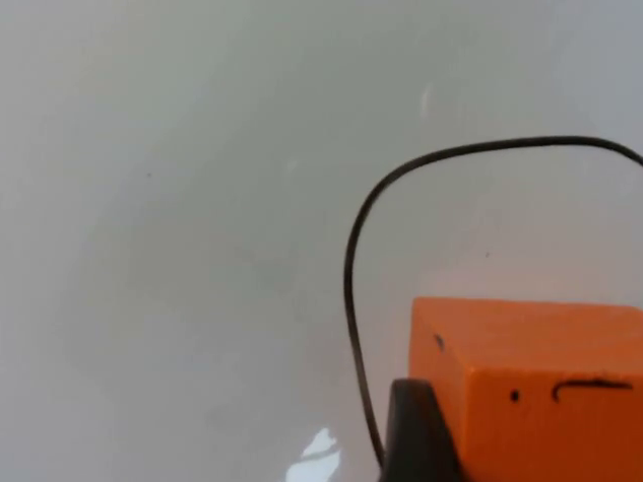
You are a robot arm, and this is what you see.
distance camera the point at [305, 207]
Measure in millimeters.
137

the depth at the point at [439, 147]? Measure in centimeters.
13.6

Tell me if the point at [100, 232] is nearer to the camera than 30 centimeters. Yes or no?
Yes.

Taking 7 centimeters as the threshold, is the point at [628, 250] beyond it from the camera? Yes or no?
Yes.

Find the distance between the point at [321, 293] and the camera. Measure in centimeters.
13.8

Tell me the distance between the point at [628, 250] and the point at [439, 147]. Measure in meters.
0.048

